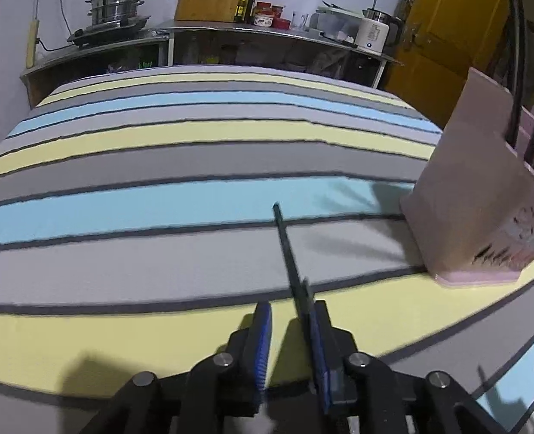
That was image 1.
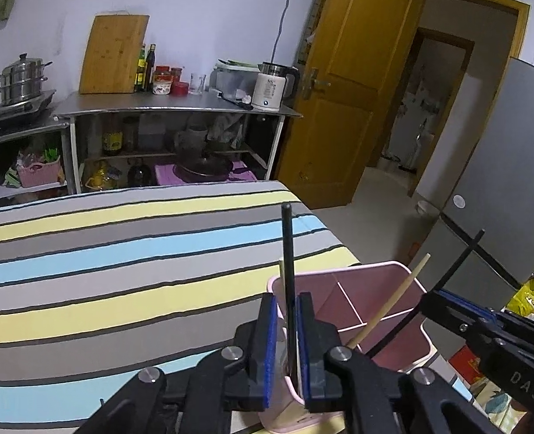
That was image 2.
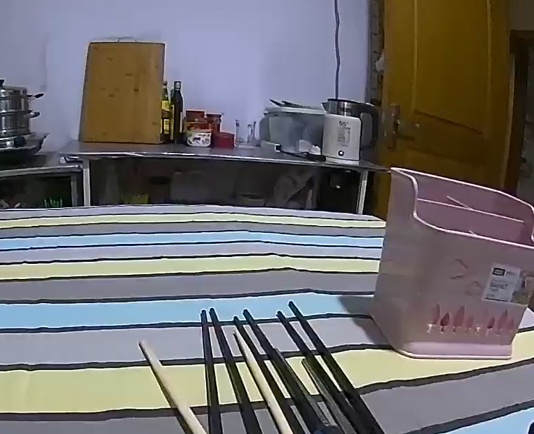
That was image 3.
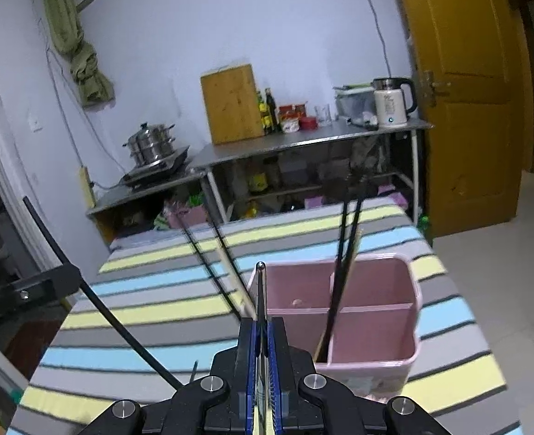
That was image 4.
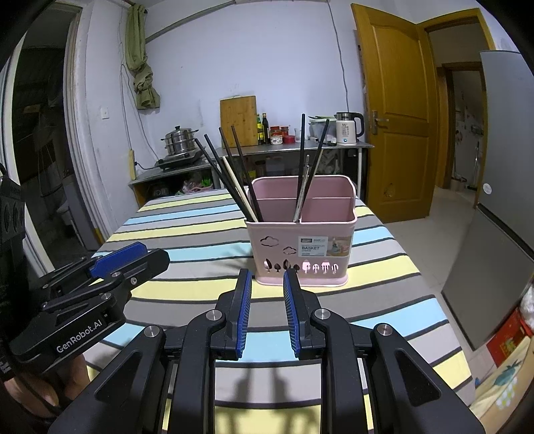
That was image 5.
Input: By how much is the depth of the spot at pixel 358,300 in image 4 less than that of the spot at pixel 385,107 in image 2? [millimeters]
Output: 1462 millimetres
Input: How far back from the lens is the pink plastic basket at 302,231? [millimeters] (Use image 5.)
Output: Approximately 251 millimetres
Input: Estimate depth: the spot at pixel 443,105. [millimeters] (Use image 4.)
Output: Approximately 1181 millimetres
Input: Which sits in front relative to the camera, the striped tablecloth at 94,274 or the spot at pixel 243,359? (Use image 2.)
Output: The spot at pixel 243,359
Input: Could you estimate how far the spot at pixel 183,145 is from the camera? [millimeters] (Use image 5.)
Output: Approximately 1387 millimetres
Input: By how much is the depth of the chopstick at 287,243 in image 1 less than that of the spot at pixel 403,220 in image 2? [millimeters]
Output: 2082 millimetres
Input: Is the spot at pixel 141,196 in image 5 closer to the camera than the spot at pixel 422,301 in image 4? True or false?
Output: False
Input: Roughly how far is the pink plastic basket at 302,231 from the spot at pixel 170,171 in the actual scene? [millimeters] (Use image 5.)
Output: Approximately 1328 millimetres
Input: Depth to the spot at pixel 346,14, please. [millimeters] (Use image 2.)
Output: Approximately 1133 millimetres
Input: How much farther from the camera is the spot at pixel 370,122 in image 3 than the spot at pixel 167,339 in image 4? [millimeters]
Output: 1177 millimetres
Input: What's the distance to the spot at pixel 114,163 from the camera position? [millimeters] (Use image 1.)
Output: Approximately 203 millimetres
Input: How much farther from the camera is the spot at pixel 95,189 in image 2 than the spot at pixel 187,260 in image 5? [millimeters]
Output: 802 millimetres
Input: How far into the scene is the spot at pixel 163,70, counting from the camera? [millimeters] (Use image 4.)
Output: Approximately 1494 millimetres
